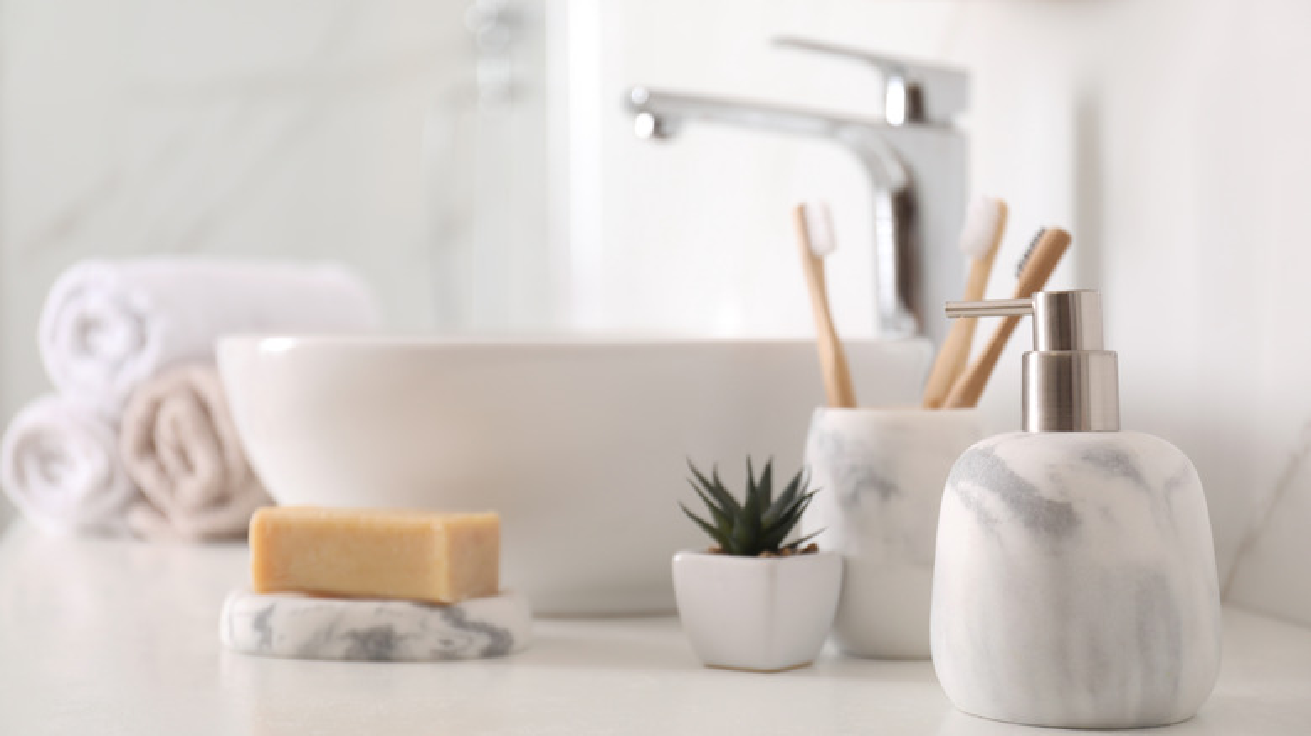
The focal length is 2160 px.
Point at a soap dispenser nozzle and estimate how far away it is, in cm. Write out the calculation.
Pixel: (1061, 360)
Opposite edges: (1024, 299), (1105, 431)
Span in the image = √((1105 - 1024)² + (431 - 299)²) = 155 px
True span ≈ 5.9 cm
Depth = focal length · true span / span in the image = 2160 · 5.9 / 155 = 82.2 cm
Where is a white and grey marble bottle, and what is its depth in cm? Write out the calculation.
Pixel: (1073, 550)
Opposite edges: (1053, 294), (1089, 725)
Span in the image = √((1089 - 1053)² + (725 - 294)²) = 433 px
True span ≈ 16.2 cm
Depth = focal length · true span / span in the image = 2160 · 16.2 / 433 = 80.8 cm
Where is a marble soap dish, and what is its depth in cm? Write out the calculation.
Pixel: (373, 627)
Opposite edges: (219, 627), (531, 630)
Span in the image = √((531 - 219)² + (630 - 627)²) = 312 px
True span ≈ 13.9 cm
Depth = focal length · true span / span in the image = 2160 · 13.9 / 312 = 96.2 cm
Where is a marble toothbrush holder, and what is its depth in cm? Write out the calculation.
Pixel: (883, 515)
Opposite edges: (876, 656), (889, 410)
Span in the image = √((889 - 876)² + (656 - 410)²) = 246 px
True span ≈ 10.7 cm
Depth = focal length · true span / span in the image = 2160 · 10.7 / 246 = 94.0 cm
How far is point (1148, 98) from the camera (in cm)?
109.0
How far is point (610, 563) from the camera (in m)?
1.053
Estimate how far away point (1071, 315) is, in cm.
83.4
